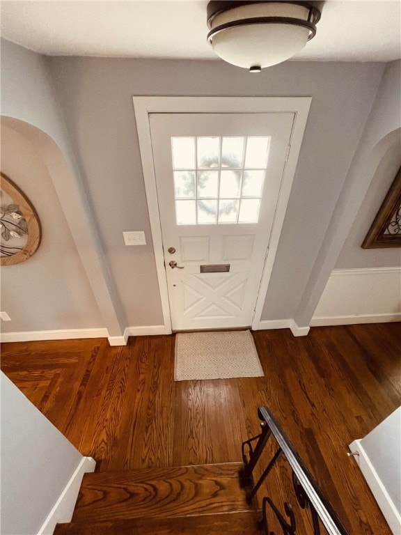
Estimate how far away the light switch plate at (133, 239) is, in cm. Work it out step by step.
Edge pixels: (123, 238), (145, 238)
Real span ≈ 17.7 cm
Span in the image = 145 − 123 = 22 px
Focal length ≈ 230 px
Distance = focal length × real span ÷ span in the image = 230 × 17.7 ÷ 22 = 185.0 cm
